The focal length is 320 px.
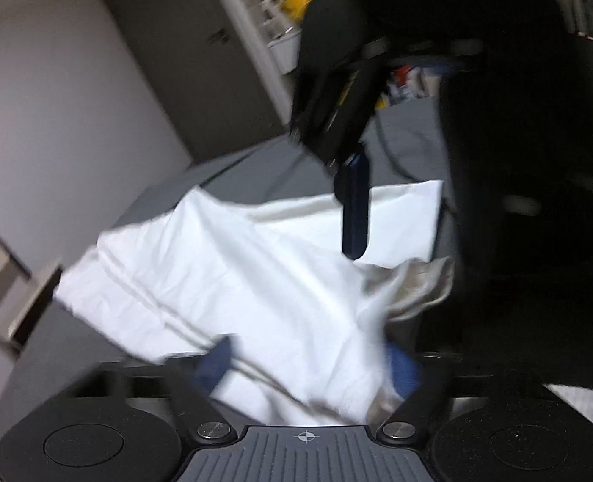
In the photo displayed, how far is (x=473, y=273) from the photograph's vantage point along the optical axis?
0.206 meters

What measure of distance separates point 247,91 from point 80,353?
2.173m

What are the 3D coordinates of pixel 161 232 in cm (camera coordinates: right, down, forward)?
(-18.6, -1.3, 41.4)

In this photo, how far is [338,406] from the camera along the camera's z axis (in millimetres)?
165

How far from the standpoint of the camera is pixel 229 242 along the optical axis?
32.6 centimetres

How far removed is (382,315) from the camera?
0.667 ft

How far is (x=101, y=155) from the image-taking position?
1.753 m

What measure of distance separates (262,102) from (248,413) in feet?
7.467

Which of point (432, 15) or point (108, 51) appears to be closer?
point (432, 15)

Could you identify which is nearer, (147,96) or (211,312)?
(211,312)

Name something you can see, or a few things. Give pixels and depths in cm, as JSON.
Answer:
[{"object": "white garment", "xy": [265, 275], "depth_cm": 27.6}, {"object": "grey bed", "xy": [265, 165], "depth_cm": 54.0}]

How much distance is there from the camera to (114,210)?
1.822 m

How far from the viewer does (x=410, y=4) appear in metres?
0.105

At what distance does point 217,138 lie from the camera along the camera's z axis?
7.878 ft

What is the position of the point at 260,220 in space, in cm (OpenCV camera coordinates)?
(-4.1, -2.4, 36.5)

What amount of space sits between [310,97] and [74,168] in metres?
1.988

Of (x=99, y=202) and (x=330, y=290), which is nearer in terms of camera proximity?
(x=330, y=290)

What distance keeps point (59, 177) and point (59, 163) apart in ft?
0.290
